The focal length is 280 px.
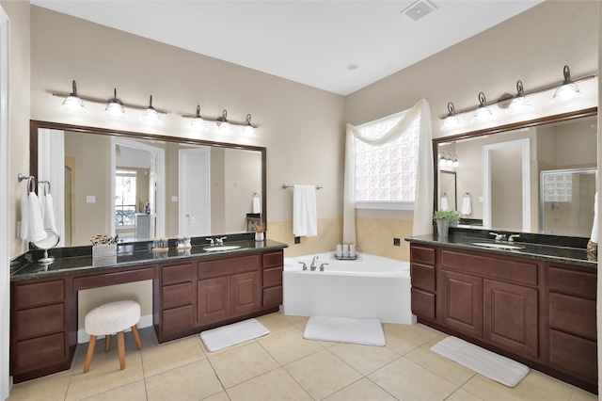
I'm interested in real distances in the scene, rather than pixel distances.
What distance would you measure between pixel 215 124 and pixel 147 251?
5.16 feet

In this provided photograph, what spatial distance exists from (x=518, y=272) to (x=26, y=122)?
4.08 m

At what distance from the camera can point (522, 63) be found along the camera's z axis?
2.55m

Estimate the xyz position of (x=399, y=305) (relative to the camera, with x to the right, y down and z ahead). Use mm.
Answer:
(1021, 1089, 2891)

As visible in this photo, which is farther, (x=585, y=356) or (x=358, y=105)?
(x=358, y=105)

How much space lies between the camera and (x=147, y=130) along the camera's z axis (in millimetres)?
2867

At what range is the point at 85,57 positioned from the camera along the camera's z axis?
2.56 metres

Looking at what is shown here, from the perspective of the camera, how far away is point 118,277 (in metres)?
2.26

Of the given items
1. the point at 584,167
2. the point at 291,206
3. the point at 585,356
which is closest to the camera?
the point at 585,356

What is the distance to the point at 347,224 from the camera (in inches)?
162

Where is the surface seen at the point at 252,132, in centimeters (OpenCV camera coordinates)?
(-60, -84, 343)

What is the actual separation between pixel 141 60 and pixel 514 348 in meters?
4.21

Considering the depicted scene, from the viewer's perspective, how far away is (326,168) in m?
4.17

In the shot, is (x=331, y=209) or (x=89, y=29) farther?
(x=331, y=209)

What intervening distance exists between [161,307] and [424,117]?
3.38 m

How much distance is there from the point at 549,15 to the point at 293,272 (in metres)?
3.33

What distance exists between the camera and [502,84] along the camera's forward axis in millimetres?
2676

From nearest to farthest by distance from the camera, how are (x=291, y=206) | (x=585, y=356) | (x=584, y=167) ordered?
(x=585, y=356) → (x=584, y=167) → (x=291, y=206)

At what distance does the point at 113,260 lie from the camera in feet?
7.77

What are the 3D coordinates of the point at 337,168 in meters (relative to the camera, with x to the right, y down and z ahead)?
(0.56, -0.48, 4.28)

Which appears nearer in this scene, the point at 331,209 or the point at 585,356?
the point at 585,356

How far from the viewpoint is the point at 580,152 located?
7.40 feet

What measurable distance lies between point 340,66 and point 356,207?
6.38 feet
